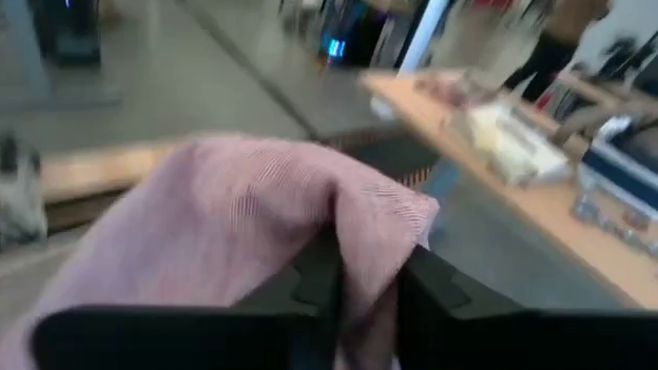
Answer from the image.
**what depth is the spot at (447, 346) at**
The camera sees the spot at (447, 346) at a depth of 5.9 centimeters.

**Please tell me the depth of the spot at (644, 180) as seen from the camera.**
The distance between the lens and the spot at (644, 180) is 85.9 centimeters.

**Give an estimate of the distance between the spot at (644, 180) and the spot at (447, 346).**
The vector from the spot at (644, 180) to the spot at (447, 346) has a length of 111.7 centimeters.

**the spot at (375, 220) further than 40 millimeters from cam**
yes

